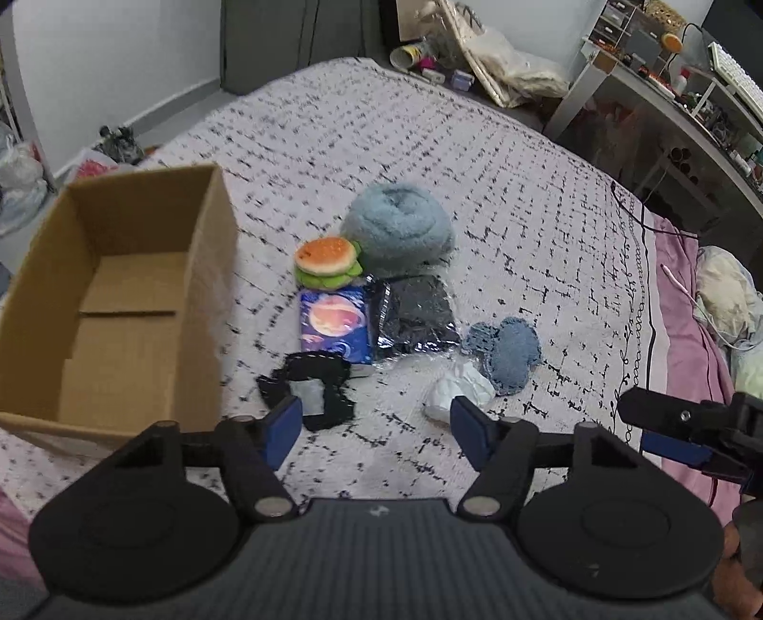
Q: The camera defines the axes x right, y down, z forward. What's the position of the fluffy light-blue ball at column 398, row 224 relative to it in inches?
A: [0.7, -2.8, 10.6]
Q: Output the position of the burger plush relative to the camera: x, y, z in inches, axes x right, y down, z forward.
A: [-1.5, -1.6, 10.5]
